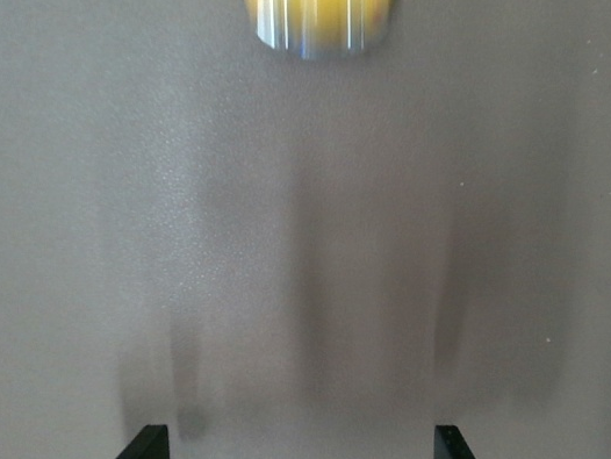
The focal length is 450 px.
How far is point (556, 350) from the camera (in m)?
0.165
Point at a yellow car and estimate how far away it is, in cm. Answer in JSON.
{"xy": [310, 19], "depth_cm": 13.8}
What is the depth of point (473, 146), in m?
0.151
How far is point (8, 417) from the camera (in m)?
0.156
